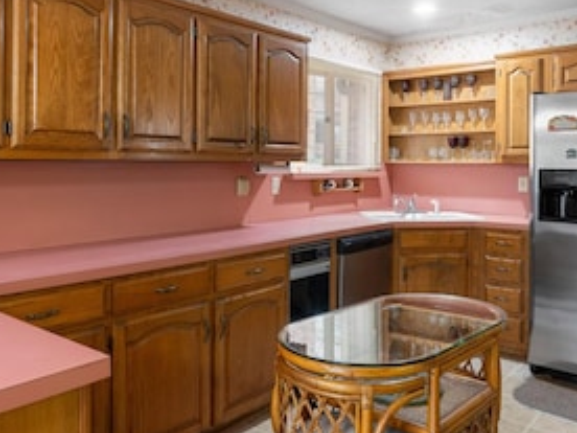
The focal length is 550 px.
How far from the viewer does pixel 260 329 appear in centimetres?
296

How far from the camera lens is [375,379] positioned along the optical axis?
1473 mm

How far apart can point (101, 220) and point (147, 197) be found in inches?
12.0

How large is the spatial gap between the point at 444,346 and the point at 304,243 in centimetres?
160

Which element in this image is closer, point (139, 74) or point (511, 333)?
point (139, 74)

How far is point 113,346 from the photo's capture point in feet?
7.55

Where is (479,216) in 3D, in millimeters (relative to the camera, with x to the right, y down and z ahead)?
(1560, -9, 4474)

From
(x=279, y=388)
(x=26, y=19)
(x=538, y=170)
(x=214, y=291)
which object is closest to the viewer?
(x=279, y=388)

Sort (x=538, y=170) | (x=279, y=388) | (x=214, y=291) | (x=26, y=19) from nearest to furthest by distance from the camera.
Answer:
(x=279, y=388) → (x=26, y=19) → (x=214, y=291) → (x=538, y=170)

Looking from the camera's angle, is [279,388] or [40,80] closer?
[279,388]

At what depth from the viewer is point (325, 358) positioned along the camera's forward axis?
1534 mm

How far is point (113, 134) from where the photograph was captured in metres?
2.60

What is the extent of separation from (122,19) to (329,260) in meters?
1.78

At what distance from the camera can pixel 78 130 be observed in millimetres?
2470

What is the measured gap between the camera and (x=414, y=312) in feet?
6.82

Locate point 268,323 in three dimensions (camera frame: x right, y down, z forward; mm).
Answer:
(-101, 562, 3002)

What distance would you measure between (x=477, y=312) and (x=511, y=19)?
10.2 ft

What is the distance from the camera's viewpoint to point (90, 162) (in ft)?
9.37

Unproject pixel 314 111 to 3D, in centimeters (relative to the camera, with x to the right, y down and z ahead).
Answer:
(21, -84, 438)

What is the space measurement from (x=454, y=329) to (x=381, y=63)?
11.8 ft

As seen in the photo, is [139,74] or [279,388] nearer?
[279,388]

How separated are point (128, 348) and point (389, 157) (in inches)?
128

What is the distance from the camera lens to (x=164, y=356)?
98.1 inches
